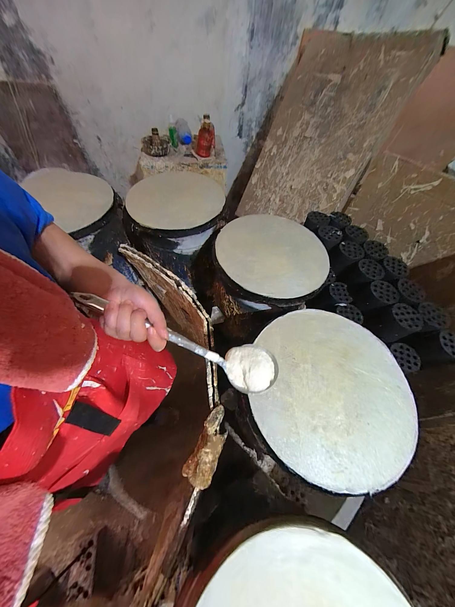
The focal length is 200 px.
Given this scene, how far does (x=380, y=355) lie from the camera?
51.9cm

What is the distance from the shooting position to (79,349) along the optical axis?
20.0 centimetres

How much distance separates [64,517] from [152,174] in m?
1.668

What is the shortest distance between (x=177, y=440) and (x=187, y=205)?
1.206 meters

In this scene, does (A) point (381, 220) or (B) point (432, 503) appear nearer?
(B) point (432, 503)

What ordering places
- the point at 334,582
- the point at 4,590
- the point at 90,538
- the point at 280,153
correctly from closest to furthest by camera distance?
the point at 4,590 < the point at 334,582 < the point at 90,538 < the point at 280,153

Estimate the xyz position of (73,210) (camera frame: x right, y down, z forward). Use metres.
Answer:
(-0.593, -0.358, 0.786)

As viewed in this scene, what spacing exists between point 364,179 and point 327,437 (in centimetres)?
126.1

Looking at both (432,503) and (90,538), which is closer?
(432,503)

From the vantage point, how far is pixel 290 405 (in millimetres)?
447

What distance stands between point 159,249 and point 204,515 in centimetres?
90.4

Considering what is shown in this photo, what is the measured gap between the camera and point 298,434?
0.422 metres

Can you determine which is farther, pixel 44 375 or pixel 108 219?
pixel 108 219

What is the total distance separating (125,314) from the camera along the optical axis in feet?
0.870

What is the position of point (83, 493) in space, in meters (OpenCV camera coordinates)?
(-0.338, 0.448, 0.482)

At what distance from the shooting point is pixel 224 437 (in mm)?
499

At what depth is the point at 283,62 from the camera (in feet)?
3.925

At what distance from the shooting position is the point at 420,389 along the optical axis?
86.9cm

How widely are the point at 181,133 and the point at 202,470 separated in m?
1.408

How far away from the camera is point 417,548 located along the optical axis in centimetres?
66.8

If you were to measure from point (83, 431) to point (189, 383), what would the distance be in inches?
41.40

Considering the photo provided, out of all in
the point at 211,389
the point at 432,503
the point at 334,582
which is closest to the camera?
the point at 334,582

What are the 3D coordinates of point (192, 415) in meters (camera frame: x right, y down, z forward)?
(-0.210, 0.666, 1.219)
